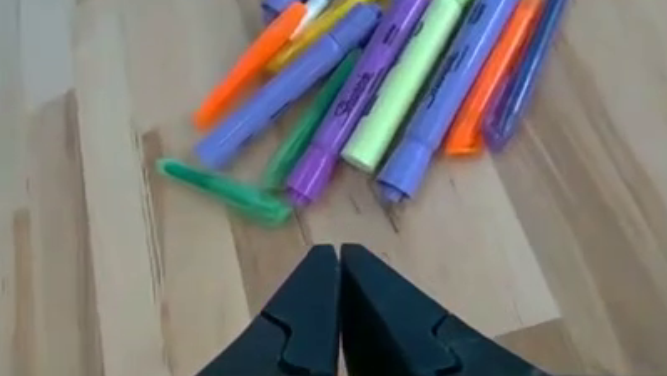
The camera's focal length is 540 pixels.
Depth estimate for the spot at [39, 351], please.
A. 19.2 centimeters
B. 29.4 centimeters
B.
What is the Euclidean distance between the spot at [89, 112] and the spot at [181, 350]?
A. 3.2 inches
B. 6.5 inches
B.
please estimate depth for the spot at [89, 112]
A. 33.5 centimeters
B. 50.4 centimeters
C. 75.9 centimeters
A.
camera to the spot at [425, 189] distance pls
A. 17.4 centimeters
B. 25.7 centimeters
B.
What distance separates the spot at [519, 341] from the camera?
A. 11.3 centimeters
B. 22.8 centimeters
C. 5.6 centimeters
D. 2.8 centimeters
B.
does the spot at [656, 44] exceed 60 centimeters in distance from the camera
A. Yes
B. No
B.
